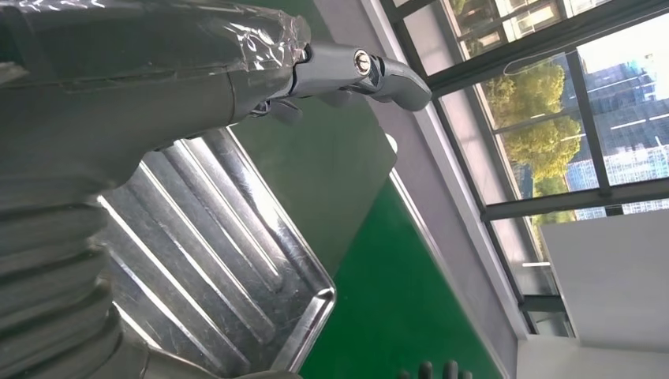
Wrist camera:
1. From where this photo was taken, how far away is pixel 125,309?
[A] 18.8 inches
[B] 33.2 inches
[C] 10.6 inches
C
